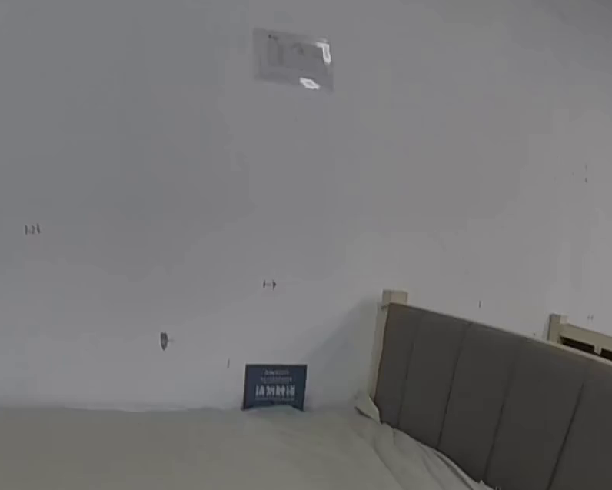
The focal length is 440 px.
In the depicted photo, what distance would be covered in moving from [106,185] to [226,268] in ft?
1.211

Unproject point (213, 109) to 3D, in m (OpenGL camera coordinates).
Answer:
(-0.218, 0.361, -1.125)

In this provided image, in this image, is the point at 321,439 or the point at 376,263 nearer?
the point at 321,439

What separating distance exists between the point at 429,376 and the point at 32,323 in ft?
3.150

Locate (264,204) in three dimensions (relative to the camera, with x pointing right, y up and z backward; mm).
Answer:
(-104, 107, -1165)

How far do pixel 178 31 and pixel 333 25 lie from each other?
45.6cm

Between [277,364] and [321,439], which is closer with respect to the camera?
[321,439]

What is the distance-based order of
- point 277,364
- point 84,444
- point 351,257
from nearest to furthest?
point 84,444 → point 277,364 → point 351,257

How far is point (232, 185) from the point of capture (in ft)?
3.721

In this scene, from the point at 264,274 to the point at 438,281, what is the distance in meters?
0.573

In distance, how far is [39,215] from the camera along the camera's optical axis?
3.089ft

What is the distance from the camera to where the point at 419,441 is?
0.918 metres

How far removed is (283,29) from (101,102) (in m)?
0.552

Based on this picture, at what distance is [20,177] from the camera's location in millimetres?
928

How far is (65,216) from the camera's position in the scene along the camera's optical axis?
96.7cm

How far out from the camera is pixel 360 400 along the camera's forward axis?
1.171 metres

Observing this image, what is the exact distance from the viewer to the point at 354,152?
4.183 feet

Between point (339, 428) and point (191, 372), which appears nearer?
point (339, 428)

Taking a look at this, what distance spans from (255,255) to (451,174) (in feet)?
2.341

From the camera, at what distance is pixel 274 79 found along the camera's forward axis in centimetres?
119.6

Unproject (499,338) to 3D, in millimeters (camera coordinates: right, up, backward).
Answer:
(373, -147, -790)

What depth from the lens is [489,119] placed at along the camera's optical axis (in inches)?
59.01

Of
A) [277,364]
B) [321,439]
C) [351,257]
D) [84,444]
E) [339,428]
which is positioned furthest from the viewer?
[351,257]
